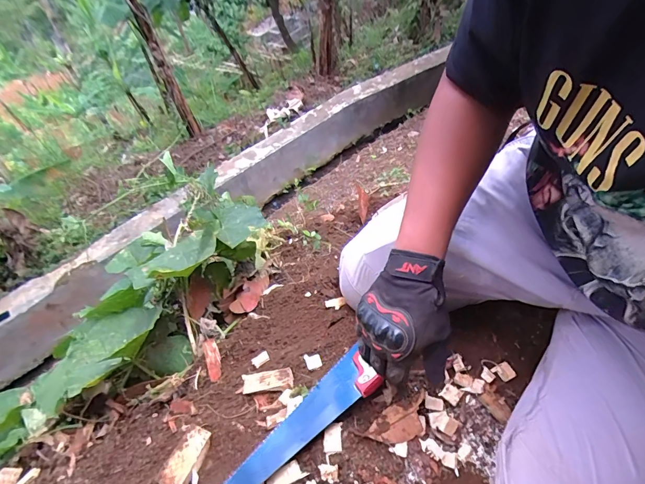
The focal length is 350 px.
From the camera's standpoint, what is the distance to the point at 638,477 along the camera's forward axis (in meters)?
0.303

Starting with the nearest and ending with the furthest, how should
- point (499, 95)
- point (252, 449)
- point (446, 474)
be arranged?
point (499, 95)
point (446, 474)
point (252, 449)

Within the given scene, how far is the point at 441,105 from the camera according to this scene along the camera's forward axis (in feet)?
1.381

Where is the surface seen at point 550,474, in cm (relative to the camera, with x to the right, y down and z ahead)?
(21.8, 22.2, 33.7)

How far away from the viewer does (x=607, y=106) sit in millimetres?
250

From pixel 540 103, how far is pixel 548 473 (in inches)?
13.47

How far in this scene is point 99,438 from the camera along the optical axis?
0.686m

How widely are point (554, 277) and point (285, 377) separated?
0.439 m

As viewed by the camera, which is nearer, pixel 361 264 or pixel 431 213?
pixel 431 213

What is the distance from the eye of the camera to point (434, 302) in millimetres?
395

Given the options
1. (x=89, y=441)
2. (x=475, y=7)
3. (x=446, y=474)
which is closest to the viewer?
(x=475, y=7)

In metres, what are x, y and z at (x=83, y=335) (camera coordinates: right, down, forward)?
(-0.529, 0.208, 0.783)

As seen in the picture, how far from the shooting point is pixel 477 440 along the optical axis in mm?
504

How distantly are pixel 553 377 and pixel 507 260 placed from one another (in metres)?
0.142

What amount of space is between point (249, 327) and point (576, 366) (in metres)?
0.556

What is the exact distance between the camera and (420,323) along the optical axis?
1.283ft

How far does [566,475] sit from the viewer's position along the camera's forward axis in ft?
1.079

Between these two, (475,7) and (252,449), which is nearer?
(475,7)

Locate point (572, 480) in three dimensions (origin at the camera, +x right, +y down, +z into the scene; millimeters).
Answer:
(230, 219, 325)

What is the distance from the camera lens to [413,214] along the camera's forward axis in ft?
1.400

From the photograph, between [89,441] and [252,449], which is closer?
[252,449]

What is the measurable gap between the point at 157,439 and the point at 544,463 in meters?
0.592

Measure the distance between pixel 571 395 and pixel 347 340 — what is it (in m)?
0.355
